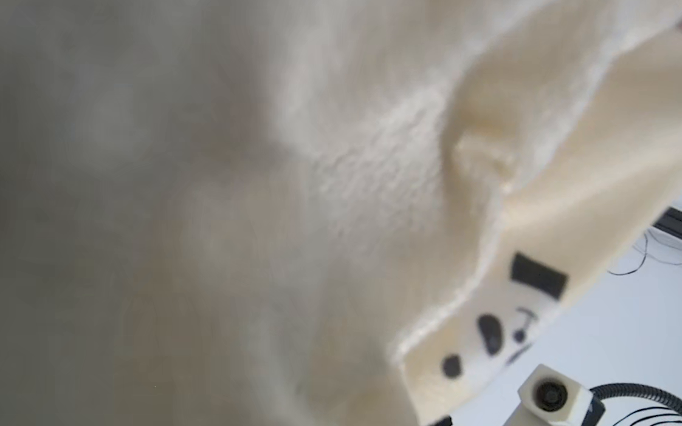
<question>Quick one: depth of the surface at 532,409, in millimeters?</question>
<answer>about 294 millimeters</answer>
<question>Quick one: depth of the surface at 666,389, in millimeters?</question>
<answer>about 733 millimeters</answer>
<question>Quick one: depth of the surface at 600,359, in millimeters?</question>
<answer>about 741 millimeters</answer>
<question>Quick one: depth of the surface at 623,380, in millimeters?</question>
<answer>about 731 millimeters</answer>
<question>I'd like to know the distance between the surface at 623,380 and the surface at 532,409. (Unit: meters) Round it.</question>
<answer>about 0.57 meters</answer>
